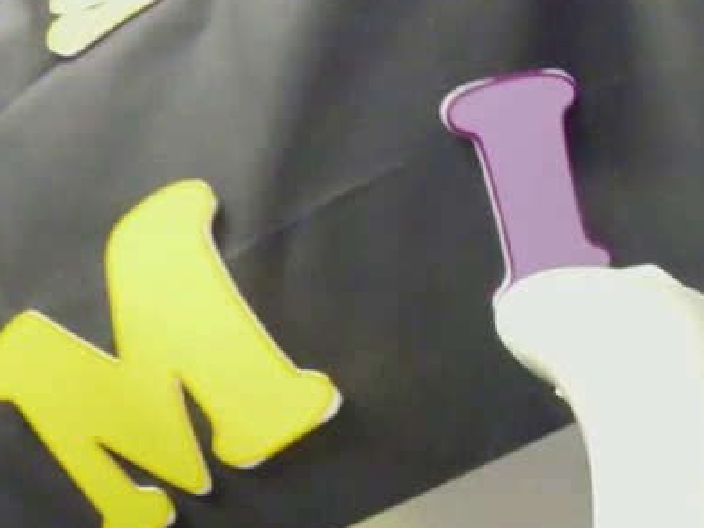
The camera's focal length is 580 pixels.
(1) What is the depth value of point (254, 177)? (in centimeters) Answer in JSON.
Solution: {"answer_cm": 58.8}
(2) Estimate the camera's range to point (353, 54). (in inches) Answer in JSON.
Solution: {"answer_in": 22.9}
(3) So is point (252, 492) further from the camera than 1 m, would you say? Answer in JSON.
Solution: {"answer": false}
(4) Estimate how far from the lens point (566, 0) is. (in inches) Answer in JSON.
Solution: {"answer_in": 22.1}
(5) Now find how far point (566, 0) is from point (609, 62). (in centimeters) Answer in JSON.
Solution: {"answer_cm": 10.1}
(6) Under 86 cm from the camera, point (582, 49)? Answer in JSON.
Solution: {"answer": true}
